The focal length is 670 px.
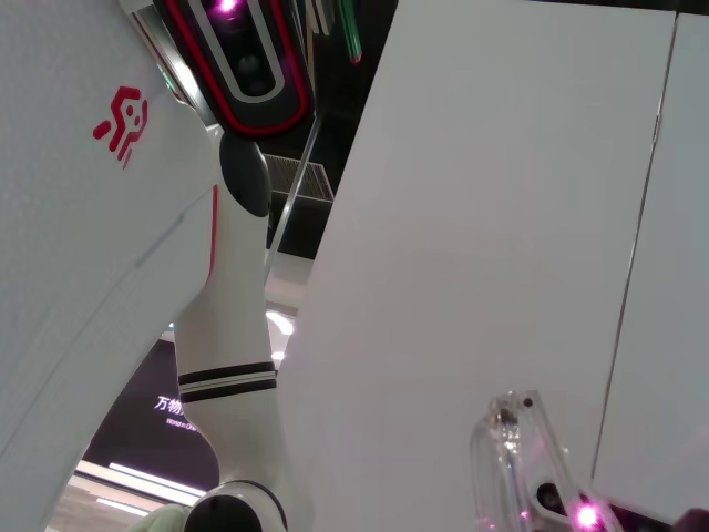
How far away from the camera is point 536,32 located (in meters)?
0.94

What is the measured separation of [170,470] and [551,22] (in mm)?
3666

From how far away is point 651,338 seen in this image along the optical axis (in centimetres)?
77.6

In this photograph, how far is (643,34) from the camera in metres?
0.91

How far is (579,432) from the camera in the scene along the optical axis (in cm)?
75.7

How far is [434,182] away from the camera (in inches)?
35.11

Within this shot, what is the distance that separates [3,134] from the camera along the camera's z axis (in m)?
0.22

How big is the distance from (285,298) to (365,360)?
298.4 cm

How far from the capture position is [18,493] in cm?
28.1

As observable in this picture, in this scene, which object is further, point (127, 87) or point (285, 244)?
point (285, 244)

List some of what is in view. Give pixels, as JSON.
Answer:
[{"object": "glasses", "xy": [509, 457]}]

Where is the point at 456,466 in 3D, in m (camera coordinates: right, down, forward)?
(0.107, 0.224, 0.765)

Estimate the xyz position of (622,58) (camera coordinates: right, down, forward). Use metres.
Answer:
(0.345, -0.280, 0.901)

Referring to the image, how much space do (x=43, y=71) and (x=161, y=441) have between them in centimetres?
412.7

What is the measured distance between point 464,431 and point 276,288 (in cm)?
309.7

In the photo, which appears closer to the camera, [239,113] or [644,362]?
[239,113]

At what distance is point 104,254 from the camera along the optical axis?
294 millimetres

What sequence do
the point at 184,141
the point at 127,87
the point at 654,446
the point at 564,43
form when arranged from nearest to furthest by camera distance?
the point at 127,87, the point at 184,141, the point at 654,446, the point at 564,43
